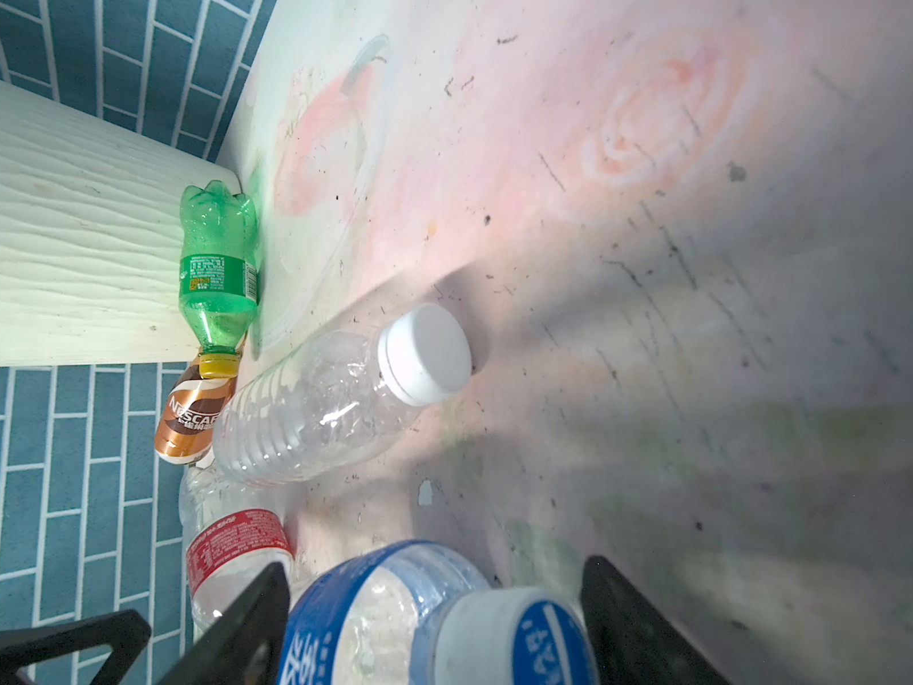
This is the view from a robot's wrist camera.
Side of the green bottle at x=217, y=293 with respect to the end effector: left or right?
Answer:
left
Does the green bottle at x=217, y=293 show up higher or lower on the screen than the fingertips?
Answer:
higher
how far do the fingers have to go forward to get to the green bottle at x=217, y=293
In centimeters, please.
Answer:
25.3
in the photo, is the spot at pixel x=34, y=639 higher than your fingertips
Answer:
no
